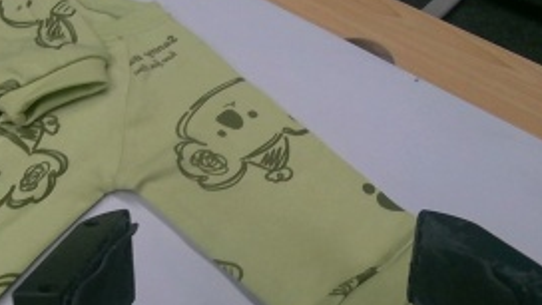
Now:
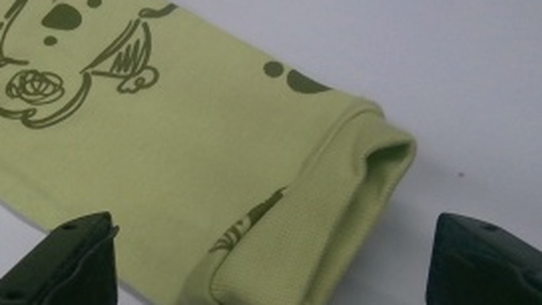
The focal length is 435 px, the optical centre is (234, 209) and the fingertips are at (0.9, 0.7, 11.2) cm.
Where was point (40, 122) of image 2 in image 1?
[211, 186]
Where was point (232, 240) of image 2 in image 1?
[346, 290]
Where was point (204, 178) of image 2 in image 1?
[319, 248]
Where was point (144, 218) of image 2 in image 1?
[279, 265]
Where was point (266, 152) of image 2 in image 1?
[359, 241]
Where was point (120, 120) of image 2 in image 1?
[265, 198]
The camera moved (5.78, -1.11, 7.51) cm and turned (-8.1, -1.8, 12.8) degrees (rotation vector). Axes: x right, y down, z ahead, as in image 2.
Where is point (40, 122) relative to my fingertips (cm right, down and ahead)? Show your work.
Same point in image 1: (211, 186)
Lens distortion: small
Without the rotation = (211, 186) rotated by (8.1, 1.8, -12.8) degrees = (213, 128)
Parallax in x = 213 - 40 = 173 px
Pixels from centre = 213 - 234 = -21 px
Depth = (focal length * move right - pixels from centre * move ahead) / parallax = (435 * 5.78 - (-21) * 7.51) / 173 = (2514.3 - (-157.71)) / 173 = 2672.01 / 173 = 15.4 cm
Right of the camera = (x - centre x) * depth / focal length = (40 - 234) * 15.4 / 435 = -6.9 cm
Down from the camera = (y - centre y) * depth / focal length = (122 - 209) * 15.4 / 435 = -3.1 cm
Offset = (right, down, depth) - fingertips = (-6.9, -3.1, 15.4) - (0.9, 0.7, 11.2) = (-7.8, -3.8, 4.2) cm
Would the fingertips close on that exact spot? no
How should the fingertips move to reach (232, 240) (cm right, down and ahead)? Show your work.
Same point in image 1: (346, 290)
Lens distortion: small
Without the rotation = (346, 290) rotated by (8.1, 1.8, -12.8) degrees = (368, 200)
Parallax in x = 368 - 232 = 136 px
Pixels from centre = 368 - 234 = 134 px
Depth = (focal length * move right - pixels from centre * move ahead) / parallax = (435 * 5.78 - 134 * 7.51) / 136 = (2514.3 - 1006.34) / 136 = 1507.96 / 136 = 11.1 cm
Right of the camera = (x - centre x) * depth / focal length = (232 - 234) * 11.1 / 435 = -0.1 cm
Down from the camera = (y - centre y) * depth / focal length = (240 - 209) * 11.1 / 435 = 0.8 cm
Offset = (right, down, depth) - fingertips = (-0.1, 0.8, 11.1) - (0.9, 0.7, 11.2) = (-1.0, 0.1, -0.1) cm
Would the fingertips close on that exact spot? yes
